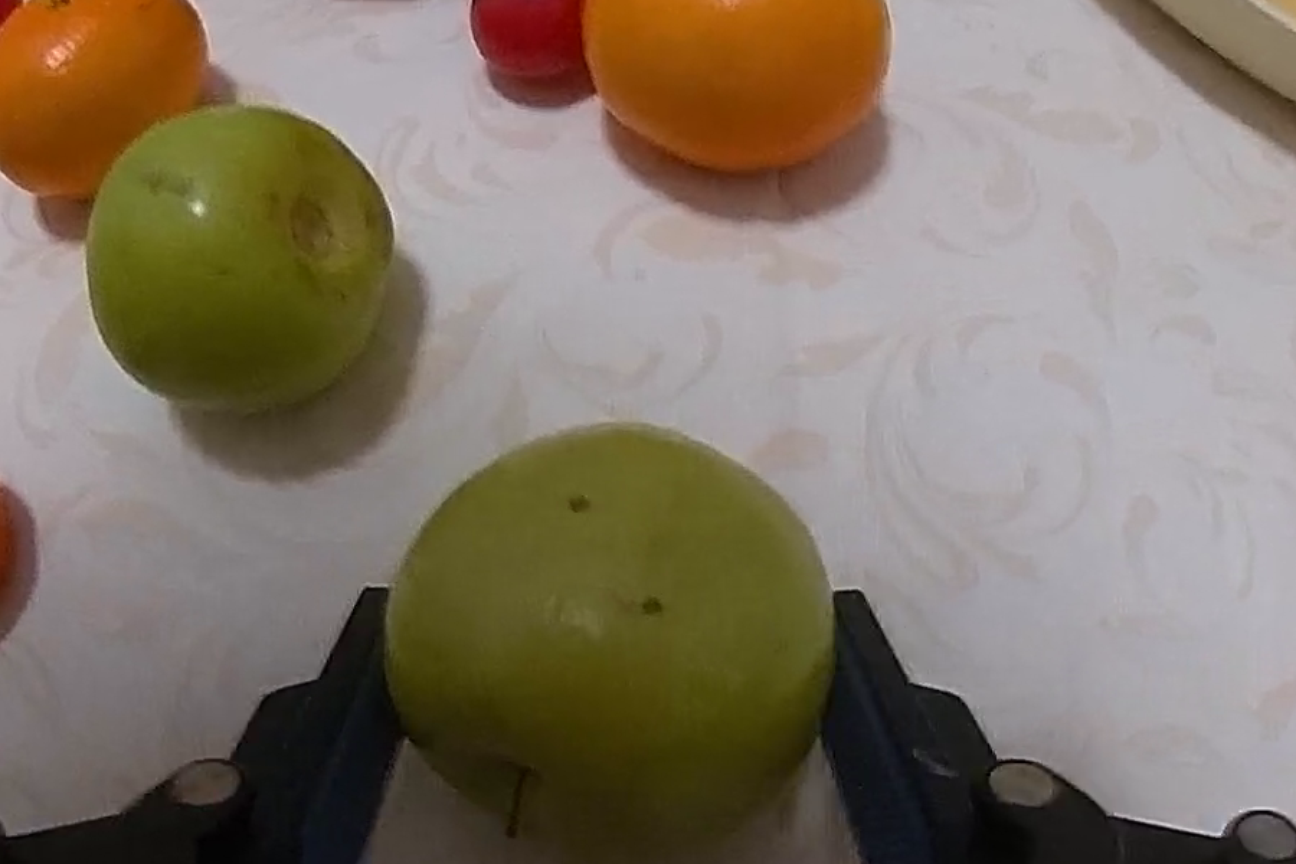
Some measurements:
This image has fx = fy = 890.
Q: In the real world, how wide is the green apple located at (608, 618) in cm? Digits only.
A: 4.9
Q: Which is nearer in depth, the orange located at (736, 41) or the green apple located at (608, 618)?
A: green apple
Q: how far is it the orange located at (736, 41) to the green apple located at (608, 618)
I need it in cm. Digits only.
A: 10.1
